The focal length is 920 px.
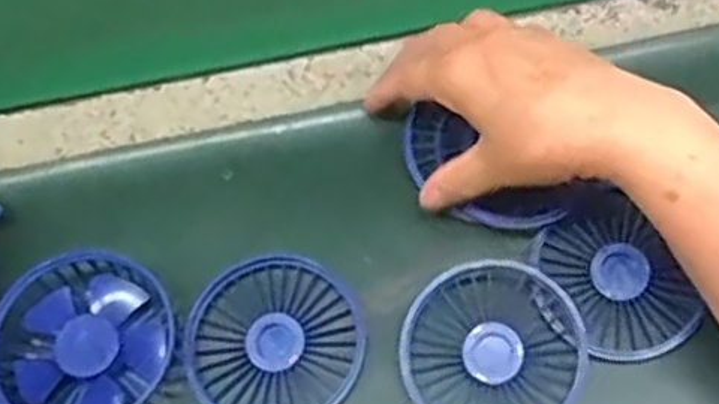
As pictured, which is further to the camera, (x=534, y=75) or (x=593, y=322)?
(x=593, y=322)

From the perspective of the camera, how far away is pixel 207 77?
524mm

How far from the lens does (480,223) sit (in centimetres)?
46.6

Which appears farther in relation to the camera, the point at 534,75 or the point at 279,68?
the point at 279,68

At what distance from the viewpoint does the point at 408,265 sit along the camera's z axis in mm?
474

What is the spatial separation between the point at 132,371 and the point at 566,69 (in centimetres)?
25.1

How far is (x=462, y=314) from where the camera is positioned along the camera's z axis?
1.496 feet

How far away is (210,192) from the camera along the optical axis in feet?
1.63

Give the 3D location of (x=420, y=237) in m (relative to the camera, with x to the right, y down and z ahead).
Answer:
(0.032, 0.018, 0.478)

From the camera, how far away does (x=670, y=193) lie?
37.0cm

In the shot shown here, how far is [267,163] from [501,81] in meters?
0.15

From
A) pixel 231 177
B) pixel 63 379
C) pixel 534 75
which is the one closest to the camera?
pixel 534 75

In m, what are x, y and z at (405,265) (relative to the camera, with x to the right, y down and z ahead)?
(0.024, 0.033, 0.474)

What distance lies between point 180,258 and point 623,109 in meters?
0.24

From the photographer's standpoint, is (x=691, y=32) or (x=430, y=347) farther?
(x=691, y=32)

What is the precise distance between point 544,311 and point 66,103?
287 millimetres

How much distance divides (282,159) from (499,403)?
17.2cm

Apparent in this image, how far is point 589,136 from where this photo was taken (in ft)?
1.24

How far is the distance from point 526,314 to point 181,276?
17.9 centimetres

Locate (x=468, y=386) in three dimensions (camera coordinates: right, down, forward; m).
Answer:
(0.053, 0.091, 0.446)

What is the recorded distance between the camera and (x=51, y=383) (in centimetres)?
45.0

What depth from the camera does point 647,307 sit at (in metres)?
0.45

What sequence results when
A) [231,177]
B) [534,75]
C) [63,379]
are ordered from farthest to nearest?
1. [231,177]
2. [63,379]
3. [534,75]
